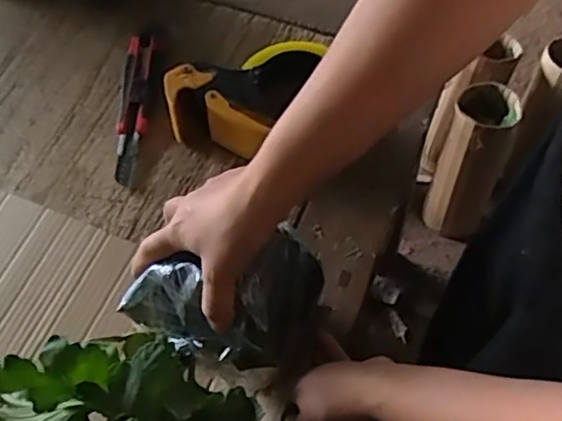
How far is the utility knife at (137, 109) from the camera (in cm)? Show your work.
Edge pixels: (143, 33), (124, 188)
Physical span across the line of sight ≈ 16.0 cm
Span in pixels = sqrt((143 - 124)^2 + (188 - 33)^2) = 156 px
Focal length ≈ 620 px
Depth = focal length * physical span / span in pixels = 620 * 16.0 / 156 = 63.6 cm
